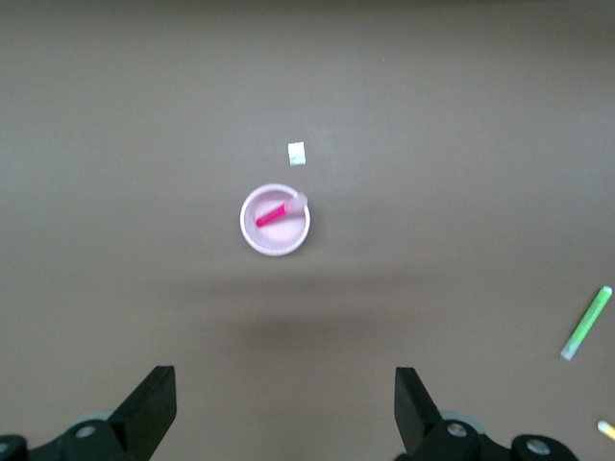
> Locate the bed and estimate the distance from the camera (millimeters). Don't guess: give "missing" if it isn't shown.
missing
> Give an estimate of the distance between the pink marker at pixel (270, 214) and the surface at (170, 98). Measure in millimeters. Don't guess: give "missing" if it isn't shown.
236 millimetres
